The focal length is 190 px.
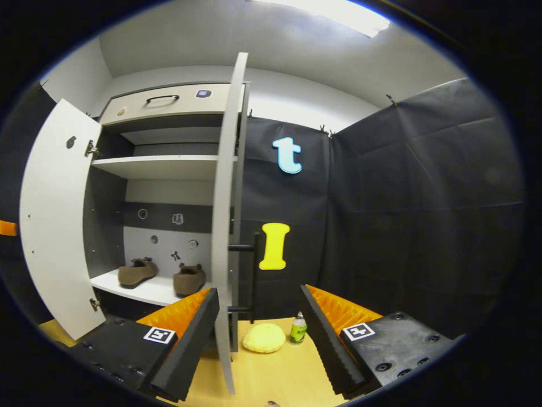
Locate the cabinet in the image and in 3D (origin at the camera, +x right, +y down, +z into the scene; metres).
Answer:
(164, 164), at (-0.317, -0.137, 0.462)

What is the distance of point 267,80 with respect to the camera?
1305 mm

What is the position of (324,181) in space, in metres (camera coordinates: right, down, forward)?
(0.346, -0.159, 1.123)

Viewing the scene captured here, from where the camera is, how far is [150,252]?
1.988 feet

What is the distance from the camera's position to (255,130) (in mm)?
1065

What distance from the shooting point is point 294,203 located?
1.052 metres

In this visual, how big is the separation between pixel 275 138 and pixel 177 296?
3.545ft

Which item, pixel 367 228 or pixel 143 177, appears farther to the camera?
pixel 367 228

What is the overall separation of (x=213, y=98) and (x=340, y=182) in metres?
0.907

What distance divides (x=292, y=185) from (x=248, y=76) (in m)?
1.279

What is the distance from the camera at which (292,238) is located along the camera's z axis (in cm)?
102.7

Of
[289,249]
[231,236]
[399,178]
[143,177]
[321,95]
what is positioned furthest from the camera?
[321,95]

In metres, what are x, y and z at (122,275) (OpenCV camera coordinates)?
(-0.463, 0.255, 0.377)

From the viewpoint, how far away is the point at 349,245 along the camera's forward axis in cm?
93.2

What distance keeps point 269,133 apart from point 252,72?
3.167 ft

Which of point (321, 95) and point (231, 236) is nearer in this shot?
point (231, 236)

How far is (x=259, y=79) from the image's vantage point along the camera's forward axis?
4.224ft

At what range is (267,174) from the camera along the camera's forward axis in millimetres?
1031
